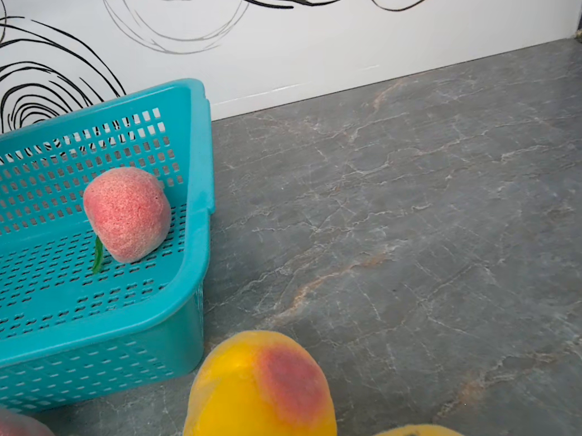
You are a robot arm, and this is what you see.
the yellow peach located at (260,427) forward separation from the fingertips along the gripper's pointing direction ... 0.035 meters
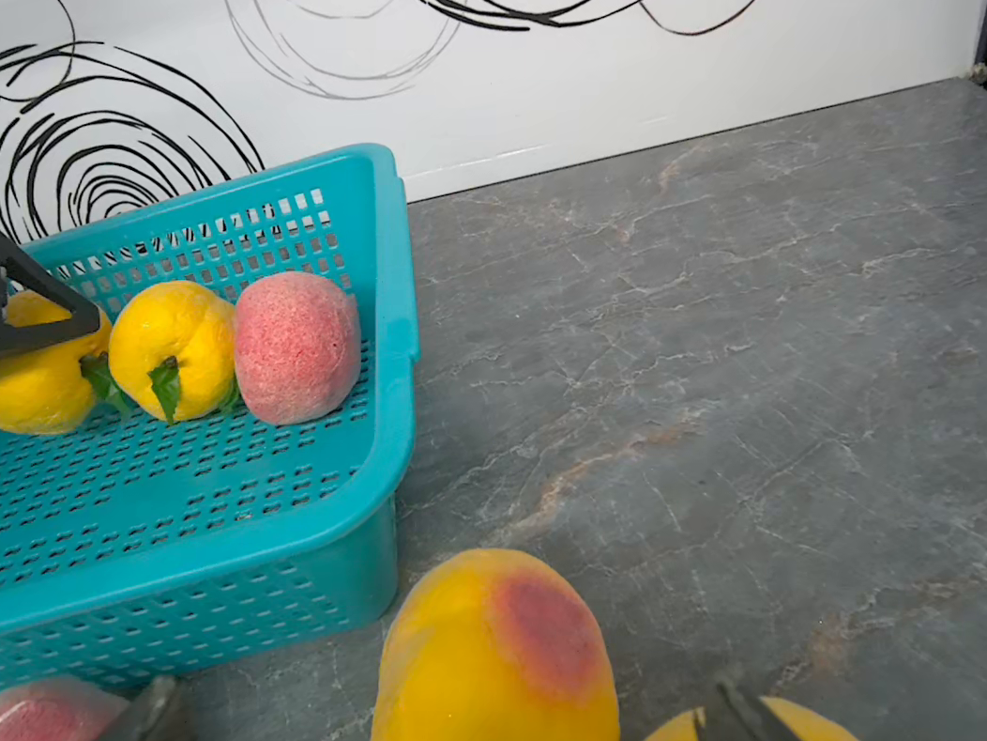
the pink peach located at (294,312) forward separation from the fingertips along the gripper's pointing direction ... 0.223 meters
